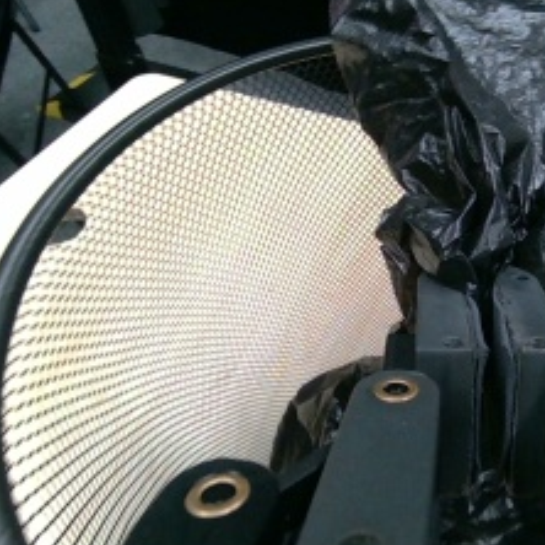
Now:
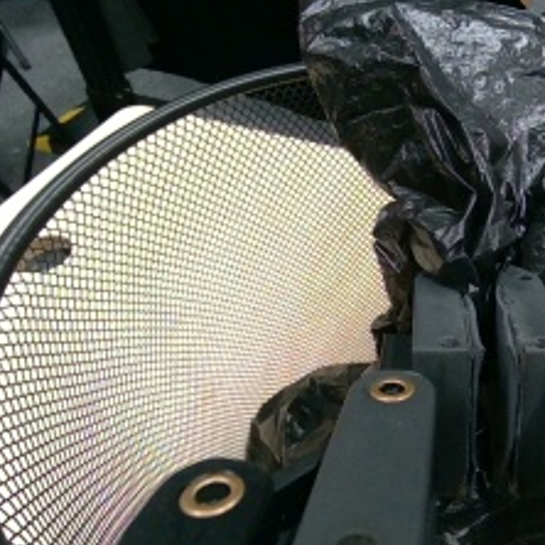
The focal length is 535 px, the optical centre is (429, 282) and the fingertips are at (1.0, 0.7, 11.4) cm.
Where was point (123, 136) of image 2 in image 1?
[149, 113]
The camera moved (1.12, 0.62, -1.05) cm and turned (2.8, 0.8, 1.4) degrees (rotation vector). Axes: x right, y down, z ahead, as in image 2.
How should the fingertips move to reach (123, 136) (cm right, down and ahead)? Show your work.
Match in image 1: (149, 113)
Lens distortion: small
Corrected for the turn = (149, 113) rotated by (-2.8, -0.8, -1.4) degrees = (140, 147)
Shift in x = 140 − 123 = 17 px
Pixels from centre = 140 − 429 = -289 px
Depth = (focal length × move right − pixels from centre × move ahead) ÷ shift = (535 × 1.12 − (-289) × (-1.05)) ÷ 17 = (599.2 − 303.45) ÷ 17 = 295.75 ÷ 17 = 17.4 cm
Right of the camera ≈ -10.1 cm
Down from the camera ≈ -4.8 cm
Offset = (right, down, depth) − fingertips = (-10.1, -4.8, 17.4) − (1.0, 0.7, 11.4) = (-11.1, -5.5, 6.0) cm
Is that point where the fingertips would close? no
